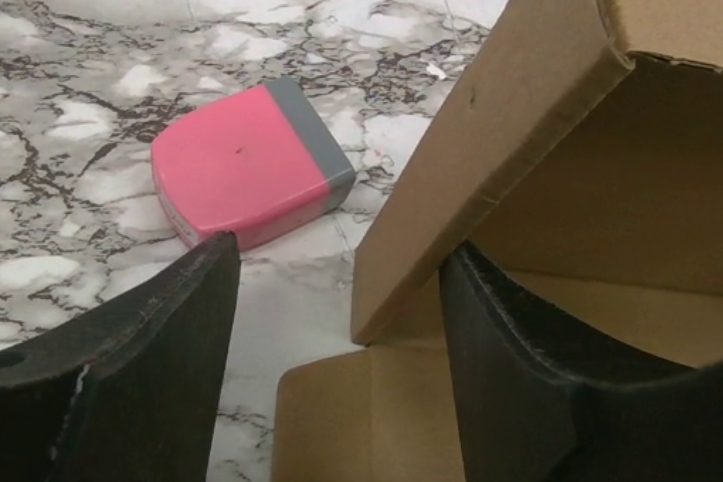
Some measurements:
relative to the pink eraser, is the box located at (688,153) left or right in the picture? right
Is the pink eraser narrow enough to fit in the gripper, which opens to 1 inch? no
